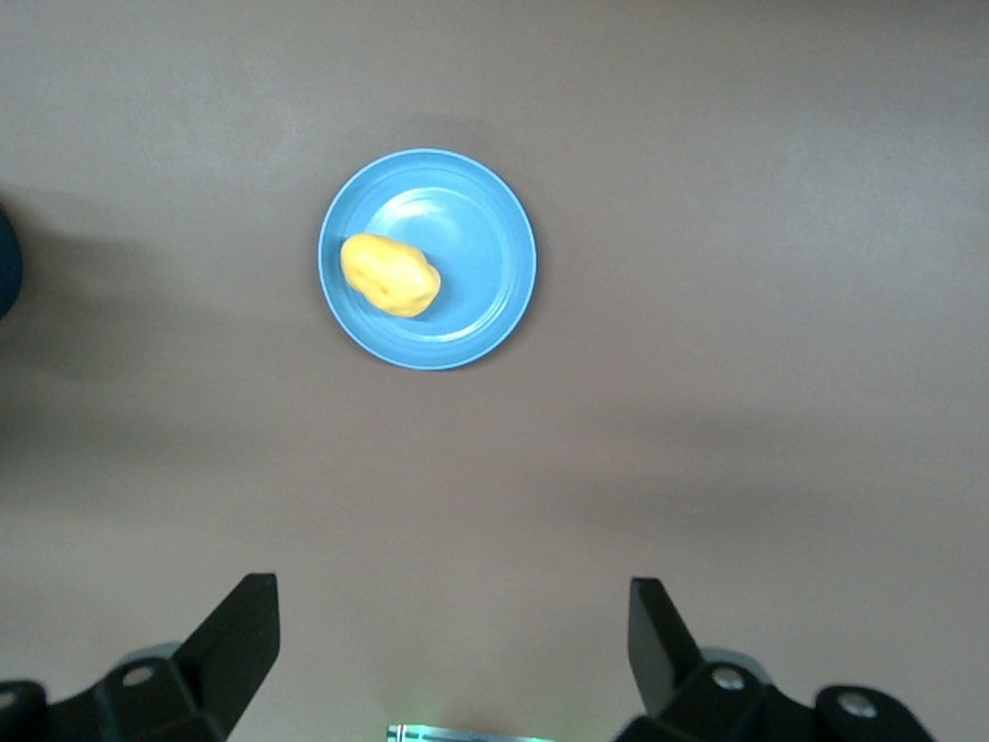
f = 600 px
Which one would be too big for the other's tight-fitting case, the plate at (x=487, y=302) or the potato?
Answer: the plate
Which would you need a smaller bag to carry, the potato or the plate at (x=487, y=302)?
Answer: the potato
